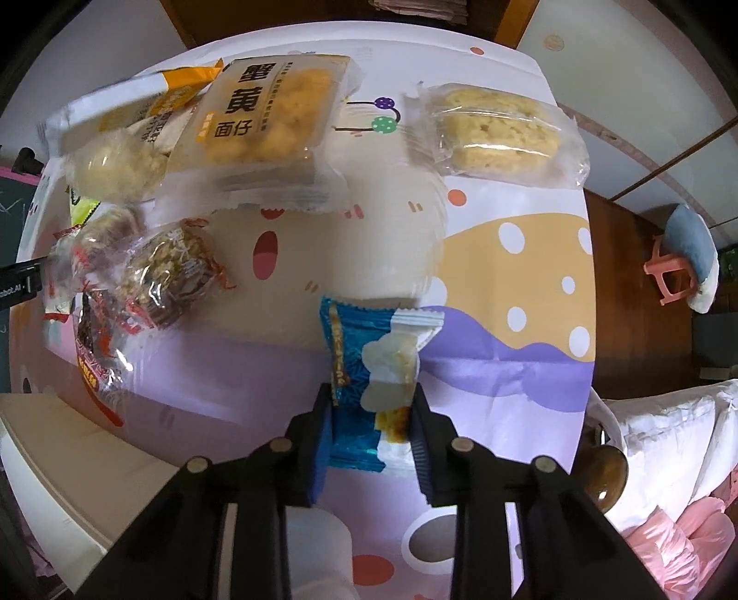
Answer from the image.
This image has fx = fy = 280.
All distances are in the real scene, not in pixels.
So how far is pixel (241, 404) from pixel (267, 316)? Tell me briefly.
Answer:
The distance separating pixel (241, 404) and pixel (267, 316) is roughly 5 centimeters.
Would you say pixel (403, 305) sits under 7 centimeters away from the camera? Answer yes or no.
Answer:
no
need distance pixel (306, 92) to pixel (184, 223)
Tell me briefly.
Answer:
The Euclidean distance from pixel (306, 92) to pixel (184, 223) measures 9 centimeters.
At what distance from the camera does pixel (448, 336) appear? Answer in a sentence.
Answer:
The distance from the camera to pixel (448, 336) comes out to 13 centimeters.
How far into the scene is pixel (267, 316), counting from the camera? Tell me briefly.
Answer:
Pixel (267, 316) has a depth from the camera of 13 centimeters.
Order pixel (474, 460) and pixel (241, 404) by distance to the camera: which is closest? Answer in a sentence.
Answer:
For pixel (474, 460) versus pixel (241, 404), closer to the camera is pixel (474, 460).
